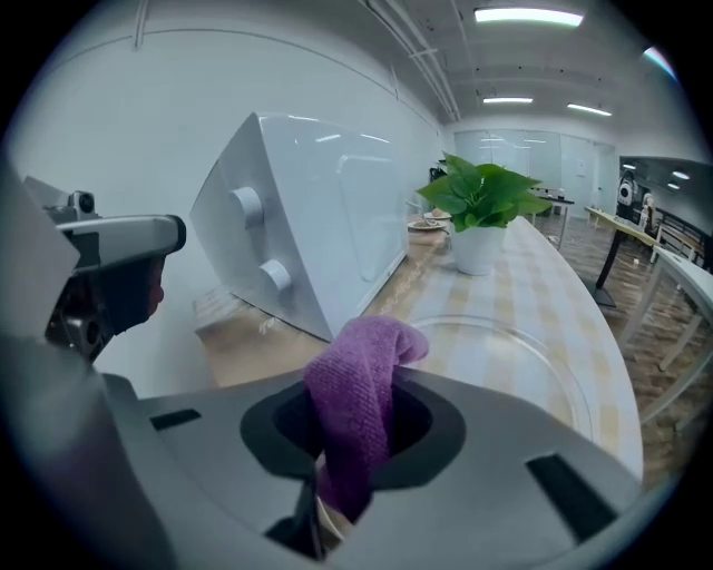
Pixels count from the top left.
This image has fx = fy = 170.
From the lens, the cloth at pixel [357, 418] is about 2.4in away.
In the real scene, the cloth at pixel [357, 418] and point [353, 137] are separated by 10.2in, point to point.
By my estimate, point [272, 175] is 4.2in from the camera.
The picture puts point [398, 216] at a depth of 12.0in.
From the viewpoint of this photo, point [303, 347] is 8.7in away.
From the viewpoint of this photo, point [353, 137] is 6.6in away.
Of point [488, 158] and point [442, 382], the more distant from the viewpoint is point [488, 158].
